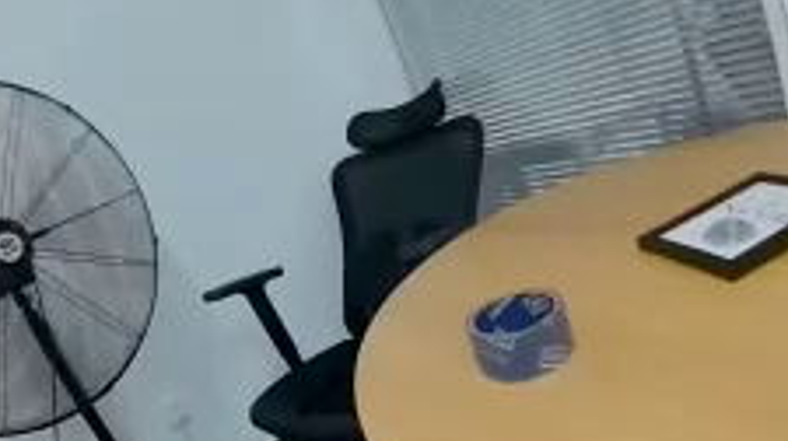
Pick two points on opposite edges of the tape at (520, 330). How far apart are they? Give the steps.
Physical size ≈ 8.3 cm
Opposite edges: (477, 355), (568, 319)
Size in the image = sqrt((568 - 477)^2 + (355 - 319)^2) = 98 px
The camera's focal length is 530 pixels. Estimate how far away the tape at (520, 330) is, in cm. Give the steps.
Distance from the camera = focal length * physical size / size in the image = 530 * 8.3 / 98 = 44.9 cm
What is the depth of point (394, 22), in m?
1.559
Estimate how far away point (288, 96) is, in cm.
161.2
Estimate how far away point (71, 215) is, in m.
1.108
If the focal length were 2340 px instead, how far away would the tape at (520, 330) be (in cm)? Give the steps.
Distance from the camera = focal length * physical size / size in the image = 2340 * 8.3 / 98 = 198.2 cm
